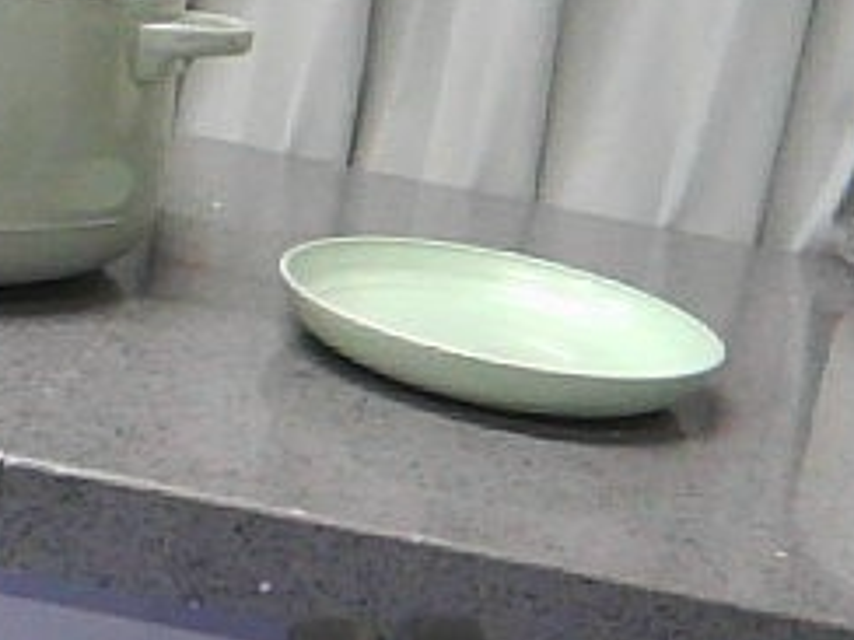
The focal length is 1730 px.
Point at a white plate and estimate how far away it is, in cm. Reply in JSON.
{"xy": [540, 333], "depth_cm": 80.3}
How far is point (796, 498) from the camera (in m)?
0.669
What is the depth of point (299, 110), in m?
1.168
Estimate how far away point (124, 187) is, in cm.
72.9
